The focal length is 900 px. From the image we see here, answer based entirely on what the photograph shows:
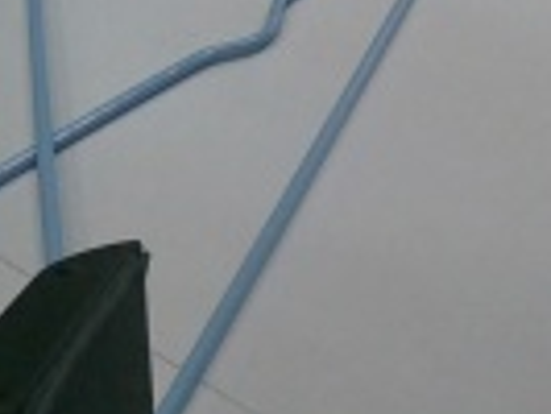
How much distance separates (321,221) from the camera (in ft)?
0.770

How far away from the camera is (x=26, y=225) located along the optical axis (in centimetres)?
24.4

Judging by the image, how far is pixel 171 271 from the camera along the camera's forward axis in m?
0.228

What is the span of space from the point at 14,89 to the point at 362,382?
0.154 m

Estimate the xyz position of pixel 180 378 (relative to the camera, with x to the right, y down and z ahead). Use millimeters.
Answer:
(-21, 39, 203)

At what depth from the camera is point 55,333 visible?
8.0 cm

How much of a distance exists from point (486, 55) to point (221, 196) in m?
0.098

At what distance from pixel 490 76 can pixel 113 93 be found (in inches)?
4.51

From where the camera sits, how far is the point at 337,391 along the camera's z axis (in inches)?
7.78

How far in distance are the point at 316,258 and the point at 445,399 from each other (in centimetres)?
5.1

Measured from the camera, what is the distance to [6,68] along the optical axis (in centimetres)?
29.5

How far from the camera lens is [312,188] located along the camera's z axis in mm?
244

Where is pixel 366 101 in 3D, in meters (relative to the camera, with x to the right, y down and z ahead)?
(0.028, -0.031, 0.268)

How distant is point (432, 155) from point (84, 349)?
0.182 m

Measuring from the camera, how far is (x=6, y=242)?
24.0 cm

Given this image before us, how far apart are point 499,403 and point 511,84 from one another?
11.3cm

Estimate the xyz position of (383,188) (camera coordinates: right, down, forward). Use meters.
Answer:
(0.029, -0.005, 0.242)

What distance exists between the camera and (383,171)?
0.246 metres
